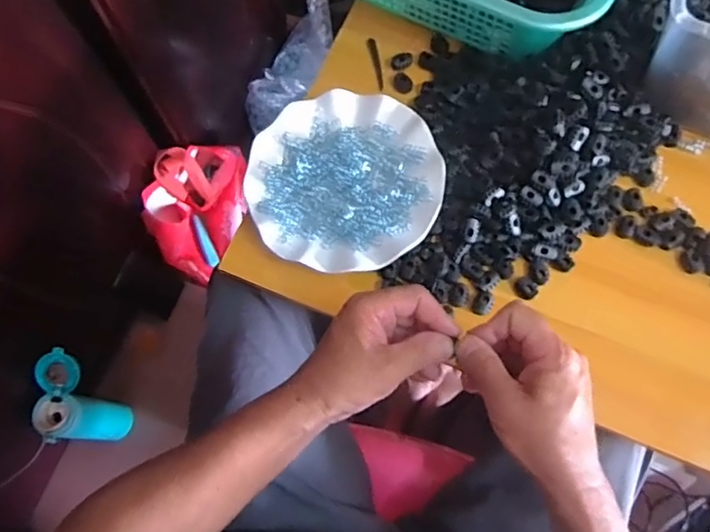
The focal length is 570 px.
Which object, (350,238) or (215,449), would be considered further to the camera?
(350,238)

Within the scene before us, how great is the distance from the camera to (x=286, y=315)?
56.0 centimetres

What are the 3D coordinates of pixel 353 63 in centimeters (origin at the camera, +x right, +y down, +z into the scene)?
(-0.2, -21.3, 60.0)

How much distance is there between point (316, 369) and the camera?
408mm

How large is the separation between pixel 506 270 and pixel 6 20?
52.8 cm

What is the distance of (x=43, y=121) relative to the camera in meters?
0.634

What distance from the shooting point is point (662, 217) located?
538 mm

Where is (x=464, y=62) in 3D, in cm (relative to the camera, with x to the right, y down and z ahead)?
(11.2, -20.8, 58.8)

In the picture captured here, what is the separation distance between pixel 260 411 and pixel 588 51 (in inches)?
17.12

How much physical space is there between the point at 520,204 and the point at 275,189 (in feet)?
0.748

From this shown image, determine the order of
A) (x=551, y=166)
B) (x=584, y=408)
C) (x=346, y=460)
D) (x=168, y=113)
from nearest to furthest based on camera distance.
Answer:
(x=584, y=408) → (x=551, y=166) → (x=346, y=460) → (x=168, y=113)

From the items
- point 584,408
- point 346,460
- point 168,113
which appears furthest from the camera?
point 168,113

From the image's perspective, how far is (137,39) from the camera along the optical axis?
27.78 inches

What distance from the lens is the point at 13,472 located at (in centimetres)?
78.3

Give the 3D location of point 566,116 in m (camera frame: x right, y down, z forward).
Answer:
(0.192, -0.136, 0.524)

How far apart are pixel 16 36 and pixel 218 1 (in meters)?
0.384

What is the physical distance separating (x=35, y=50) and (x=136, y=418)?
1.989 ft

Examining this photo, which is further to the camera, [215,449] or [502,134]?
[502,134]

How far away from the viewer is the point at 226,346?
562 millimetres

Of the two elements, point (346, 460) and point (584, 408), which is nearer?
point (584, 408)

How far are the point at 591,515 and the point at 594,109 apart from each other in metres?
0.358

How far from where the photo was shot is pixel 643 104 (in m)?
0.548

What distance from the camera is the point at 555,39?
0.550 meters
